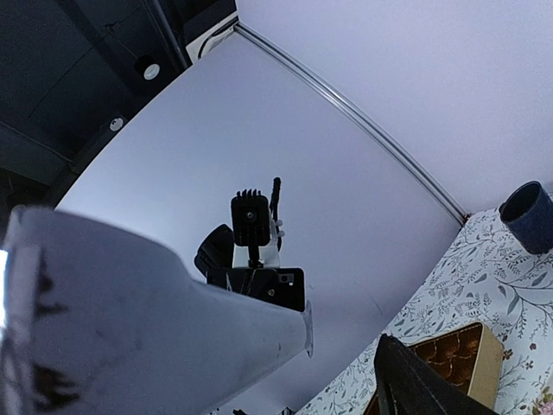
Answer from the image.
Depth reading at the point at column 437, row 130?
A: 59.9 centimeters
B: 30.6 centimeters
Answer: A: 59.9 centimeters
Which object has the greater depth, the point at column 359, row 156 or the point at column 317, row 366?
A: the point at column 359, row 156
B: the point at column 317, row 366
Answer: A: the point at column 359, row 156
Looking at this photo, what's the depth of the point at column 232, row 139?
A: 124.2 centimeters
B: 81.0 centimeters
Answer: B: 81.0 centimeters
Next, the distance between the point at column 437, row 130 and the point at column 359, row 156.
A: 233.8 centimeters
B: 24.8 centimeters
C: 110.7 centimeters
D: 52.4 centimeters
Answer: B: 24.8 centimeters
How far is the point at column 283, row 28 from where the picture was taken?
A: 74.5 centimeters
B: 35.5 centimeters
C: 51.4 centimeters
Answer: A: 74.5 centimeters
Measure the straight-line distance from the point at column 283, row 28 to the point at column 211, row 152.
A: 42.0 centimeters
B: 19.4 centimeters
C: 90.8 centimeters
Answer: A: 42.0 centimeters
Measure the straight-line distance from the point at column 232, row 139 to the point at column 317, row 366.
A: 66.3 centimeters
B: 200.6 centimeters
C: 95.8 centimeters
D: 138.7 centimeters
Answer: A: 66.3 centimeters
